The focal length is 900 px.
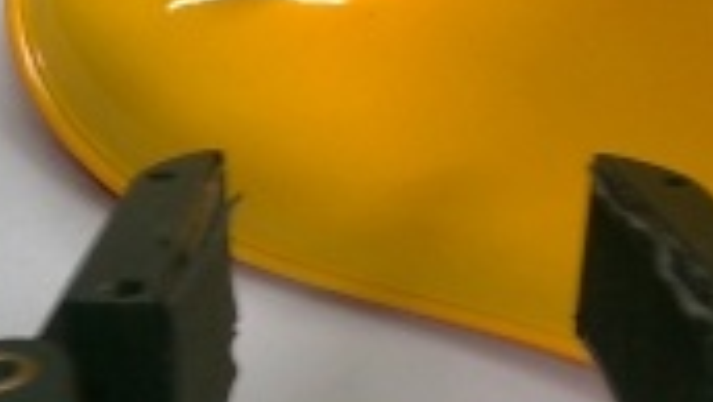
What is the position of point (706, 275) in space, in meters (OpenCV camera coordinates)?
(0.032, 0.007, 0.082)

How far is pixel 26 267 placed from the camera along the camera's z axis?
0.150 metres

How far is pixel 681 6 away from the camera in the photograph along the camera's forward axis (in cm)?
14.7

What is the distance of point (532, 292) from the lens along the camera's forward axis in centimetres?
15.9

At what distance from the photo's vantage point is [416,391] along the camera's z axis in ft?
0.515

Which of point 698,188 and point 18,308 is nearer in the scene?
point 698,188

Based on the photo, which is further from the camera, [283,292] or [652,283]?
[283,292]

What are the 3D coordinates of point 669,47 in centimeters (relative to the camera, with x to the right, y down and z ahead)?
(5.1, -2.5, 14.8)

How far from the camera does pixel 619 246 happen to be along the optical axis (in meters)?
0.098

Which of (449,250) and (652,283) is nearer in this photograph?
(652,283)

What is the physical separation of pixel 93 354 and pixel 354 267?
8.5cm

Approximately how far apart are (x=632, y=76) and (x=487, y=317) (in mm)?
49

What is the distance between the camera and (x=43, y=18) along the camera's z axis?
16.1cm

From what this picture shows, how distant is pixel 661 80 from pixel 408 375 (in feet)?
0.215

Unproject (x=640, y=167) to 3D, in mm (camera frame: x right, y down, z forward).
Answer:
(34, -4, 109)

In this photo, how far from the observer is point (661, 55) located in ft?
0.485

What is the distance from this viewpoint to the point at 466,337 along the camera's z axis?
0.544ft

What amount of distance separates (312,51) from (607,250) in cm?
7.2

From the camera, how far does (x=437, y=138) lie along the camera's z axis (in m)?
0.158

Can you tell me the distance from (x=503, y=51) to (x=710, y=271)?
0.080 meters

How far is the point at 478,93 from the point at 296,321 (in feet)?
0.167
